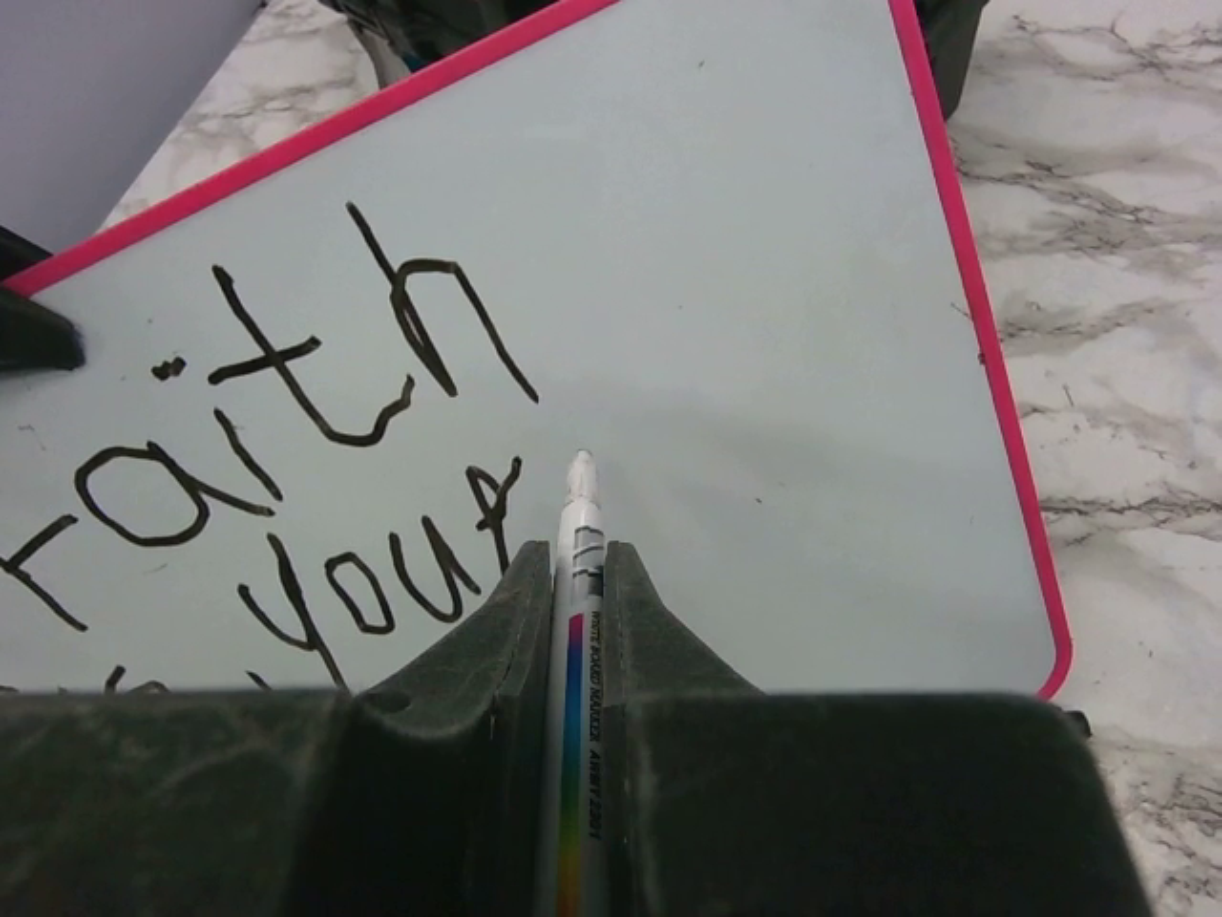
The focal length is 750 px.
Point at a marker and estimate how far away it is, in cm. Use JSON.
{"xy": [569, 841], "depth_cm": 8.8}
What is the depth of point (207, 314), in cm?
20.5
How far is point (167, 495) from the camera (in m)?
0.221
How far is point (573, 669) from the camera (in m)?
0.113
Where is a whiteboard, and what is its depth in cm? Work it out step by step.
Pixel: (676, 195)
Edges: (86, 346), (995, 346)
Apparent span = 995 - 86 = 909 px
Actual span ≈ 26.5 cm
Distance = focal length * actual span / apparent span = 750 * 26.5 / 909 = 21.9 cm
